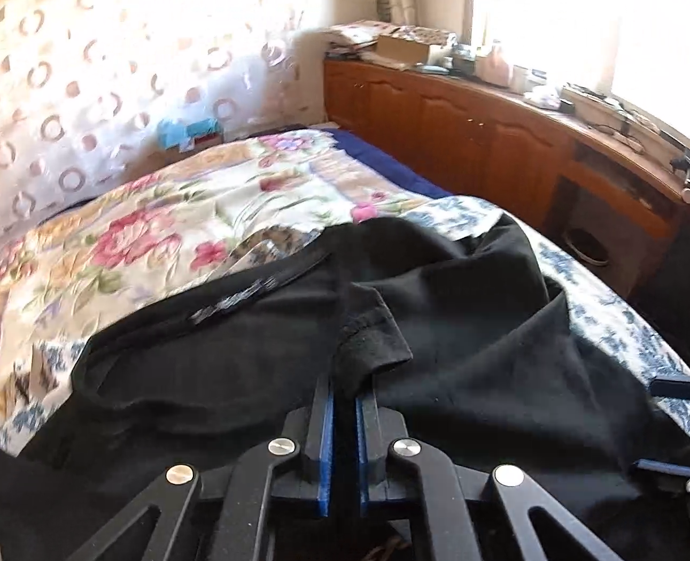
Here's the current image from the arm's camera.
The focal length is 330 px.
From where the camera stands, is the spot at pixel (555, 366) or the spot at pixel (620, 310) closer?
Answer: spot at pixel (555, 366)
Say which is more distant from the camera: the spot at pixel (217, 96) or the spot at pixel (273, 273).
Answer: spot at pixel (217, 96)
Compute the depth of the spot at pixel (344, 33) in camera coordinates. [centimetres] Roughly is fine.
Answer: 139
Say the depth of the spot at pixel (468, 268). [centimetres] Roughly is fine.
Answer: 21
what depth is the spot at pixel (567, 490) at
[centimetres] Roughly is fine.
Answer: 12
